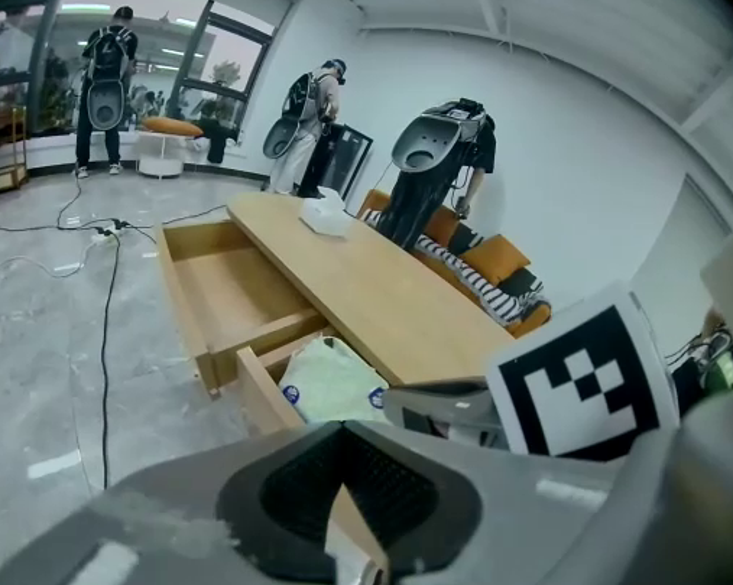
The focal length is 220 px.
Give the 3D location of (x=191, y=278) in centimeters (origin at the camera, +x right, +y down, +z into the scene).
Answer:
(-32.4, -3.3, 33.0)

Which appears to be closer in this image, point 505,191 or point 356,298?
point 356,298

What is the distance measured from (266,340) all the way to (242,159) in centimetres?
312.1

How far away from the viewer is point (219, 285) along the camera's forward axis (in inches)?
13.70

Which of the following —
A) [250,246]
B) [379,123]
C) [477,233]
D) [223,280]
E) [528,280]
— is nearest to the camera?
[223,280]

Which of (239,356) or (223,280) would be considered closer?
(239,356)

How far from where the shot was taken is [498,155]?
5.622ft

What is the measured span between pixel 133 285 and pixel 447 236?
210.5 centimetres

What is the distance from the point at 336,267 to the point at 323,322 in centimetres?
10.2

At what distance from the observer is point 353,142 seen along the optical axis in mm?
2232

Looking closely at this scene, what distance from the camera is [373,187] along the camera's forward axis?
245.3cm

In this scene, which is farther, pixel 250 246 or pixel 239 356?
pixel 250 246

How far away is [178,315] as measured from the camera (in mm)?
189

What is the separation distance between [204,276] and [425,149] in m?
1.244

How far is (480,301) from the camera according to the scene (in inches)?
55.12

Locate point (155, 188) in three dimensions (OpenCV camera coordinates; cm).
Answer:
(-170.5, -92.4, 123.5)

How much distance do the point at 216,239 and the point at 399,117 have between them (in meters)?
2.618

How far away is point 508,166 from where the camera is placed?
1690 mm

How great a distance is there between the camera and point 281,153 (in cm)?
174.4

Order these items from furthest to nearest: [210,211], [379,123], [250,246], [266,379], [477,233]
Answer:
1. [379,123]
2. [477,233]
3. [210,211]
4. [250,246]
5. [266,379]

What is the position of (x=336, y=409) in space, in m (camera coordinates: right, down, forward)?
(-0.027, 0.110, 0.187)

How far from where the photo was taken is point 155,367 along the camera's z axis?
413 millimetres

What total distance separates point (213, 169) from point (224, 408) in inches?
114.32
